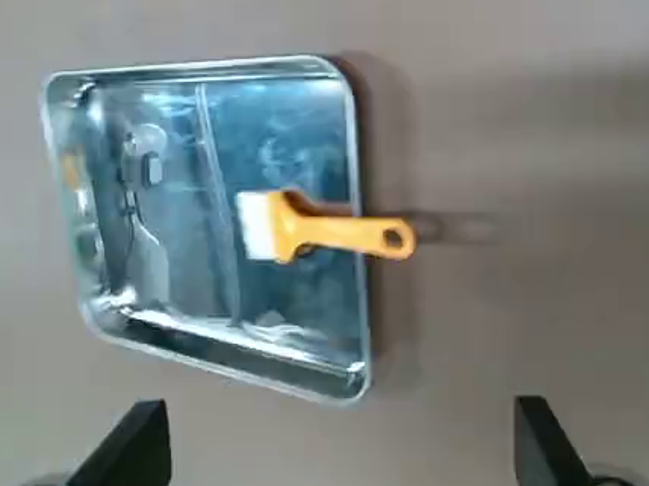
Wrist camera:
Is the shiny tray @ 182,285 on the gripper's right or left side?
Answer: left
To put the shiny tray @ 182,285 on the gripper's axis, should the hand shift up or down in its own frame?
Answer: down
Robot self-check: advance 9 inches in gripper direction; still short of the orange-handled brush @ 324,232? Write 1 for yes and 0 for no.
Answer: 0
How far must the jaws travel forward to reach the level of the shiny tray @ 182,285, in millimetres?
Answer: 271 millimetres
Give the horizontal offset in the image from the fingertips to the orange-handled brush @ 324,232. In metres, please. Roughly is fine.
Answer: left 0.02 metres
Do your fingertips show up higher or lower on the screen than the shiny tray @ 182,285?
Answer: lower
